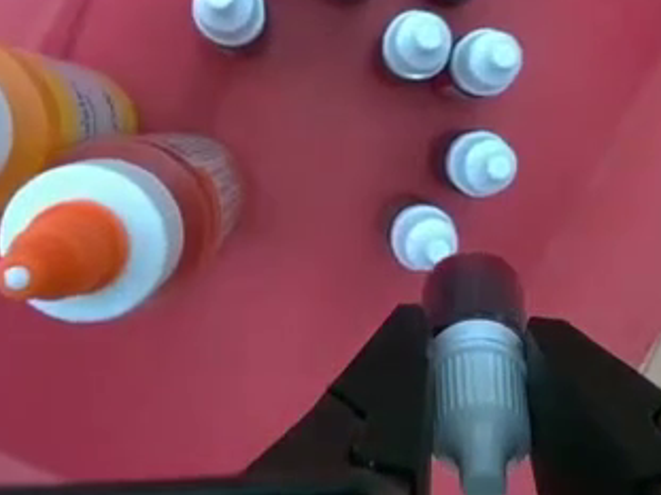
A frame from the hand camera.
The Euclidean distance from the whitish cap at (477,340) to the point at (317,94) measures 139 millimetres.
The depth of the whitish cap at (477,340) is 90 millimetres.
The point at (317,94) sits 214 millimetres from the camera.
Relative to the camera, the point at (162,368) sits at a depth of 230 millimetres.
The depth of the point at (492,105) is 217 millimetres.
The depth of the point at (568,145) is 220 millimetres.
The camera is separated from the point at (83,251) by 114 millimetres.
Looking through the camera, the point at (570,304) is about 228 millimetres away.
